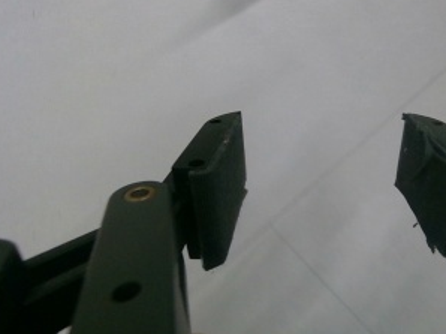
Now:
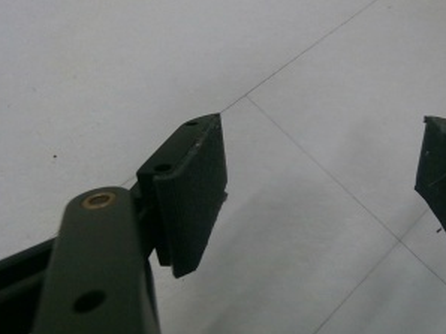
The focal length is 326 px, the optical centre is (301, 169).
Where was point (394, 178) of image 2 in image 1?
[417, 320]
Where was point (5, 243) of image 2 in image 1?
out of view
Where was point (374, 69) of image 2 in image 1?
[394, 197]
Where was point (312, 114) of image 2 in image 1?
[336, 248]
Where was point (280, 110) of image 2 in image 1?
[306, 243]
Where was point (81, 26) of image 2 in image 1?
[108, 146]
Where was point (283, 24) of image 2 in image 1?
[305, 146]
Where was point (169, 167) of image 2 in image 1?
on the gripper
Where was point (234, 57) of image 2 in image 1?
[259, 183]
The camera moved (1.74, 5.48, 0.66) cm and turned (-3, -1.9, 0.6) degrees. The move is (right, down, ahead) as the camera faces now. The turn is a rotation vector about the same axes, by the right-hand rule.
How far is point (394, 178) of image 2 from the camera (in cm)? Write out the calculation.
Match in image 1: (417, 320)
Lens distortion: small
With the camera's turn undone = (417, 320) rotated by (3, 1.9, -0.6) degrees = (428, 300)
Disparity in y = 300 - 178 = 122 px
Pixels from centre = 300 - 169 = 131 px
Depth = (focal length · move down - pixels from centre · move ahead) / disparity = (326 · 5.48 - 131 · 0.66) / 122 = (1786.48 - 86.46) / 122 = 1700.02 / 122 = 13.9 cm
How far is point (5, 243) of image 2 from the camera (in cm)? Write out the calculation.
Match in image 1: out of view, so can't triangulate
Depth by eye ≈ 12.3 cm
